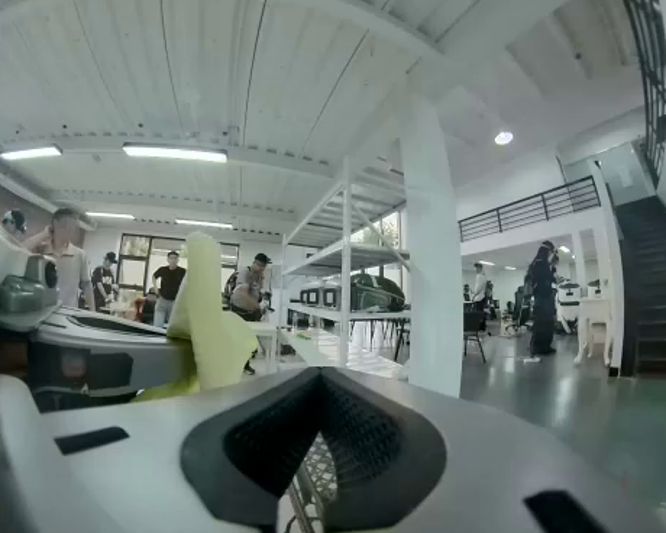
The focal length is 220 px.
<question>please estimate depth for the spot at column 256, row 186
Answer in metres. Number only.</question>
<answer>3.528</answer>
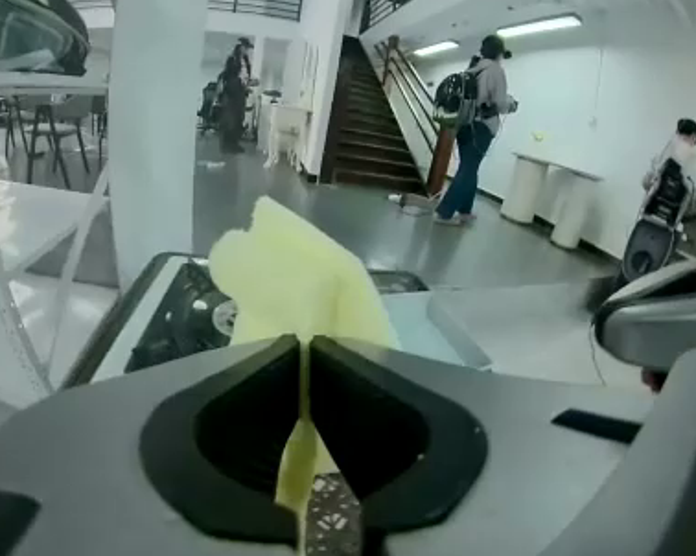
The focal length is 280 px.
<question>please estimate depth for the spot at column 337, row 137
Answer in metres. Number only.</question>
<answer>2.670</answer>
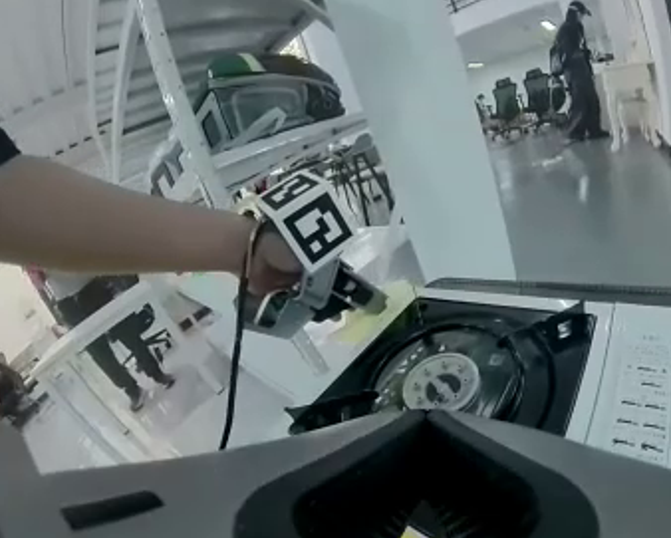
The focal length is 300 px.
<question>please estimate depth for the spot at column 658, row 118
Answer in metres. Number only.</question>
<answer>1.404</answer>
